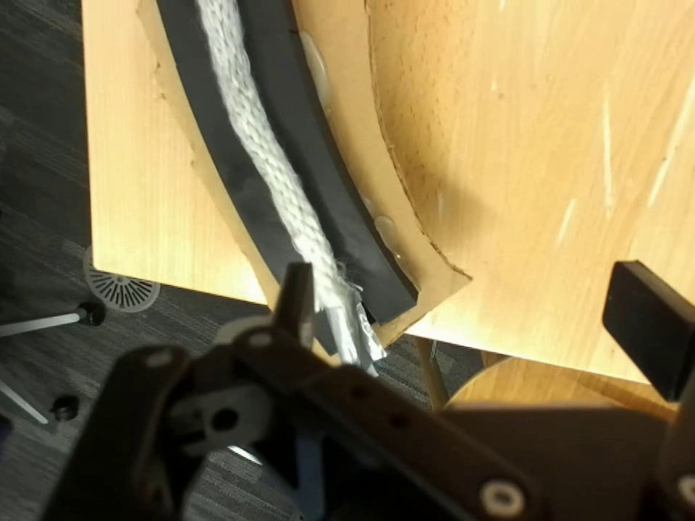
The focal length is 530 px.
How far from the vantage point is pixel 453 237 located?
0.359 metres

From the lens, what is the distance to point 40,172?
4.705 feet

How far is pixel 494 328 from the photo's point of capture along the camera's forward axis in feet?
1.228

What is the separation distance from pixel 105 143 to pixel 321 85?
0.630 ft

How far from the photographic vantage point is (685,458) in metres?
0.073

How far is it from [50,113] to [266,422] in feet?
4.967

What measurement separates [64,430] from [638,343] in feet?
6.296

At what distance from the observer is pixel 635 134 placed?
31.3 centimetres

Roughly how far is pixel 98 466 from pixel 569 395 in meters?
0.492

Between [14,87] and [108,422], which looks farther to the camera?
[14,87]

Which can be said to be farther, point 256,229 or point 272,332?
point 256,229

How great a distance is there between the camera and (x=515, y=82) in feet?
1.043

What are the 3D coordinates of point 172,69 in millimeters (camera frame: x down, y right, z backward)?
(-103, -94, -289)

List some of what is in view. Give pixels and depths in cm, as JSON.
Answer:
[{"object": "round stool", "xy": [545, 384], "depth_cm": 49.3}, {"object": "black curved strip", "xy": [339, 210], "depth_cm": 29.2}]

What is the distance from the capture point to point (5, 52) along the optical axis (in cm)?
134.5

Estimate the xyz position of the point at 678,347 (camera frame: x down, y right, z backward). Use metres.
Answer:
(0.021, 0.079, -0.123)

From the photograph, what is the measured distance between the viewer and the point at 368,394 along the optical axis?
0.303 feet

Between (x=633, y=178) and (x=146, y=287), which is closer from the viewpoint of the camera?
(x=633, y=178)
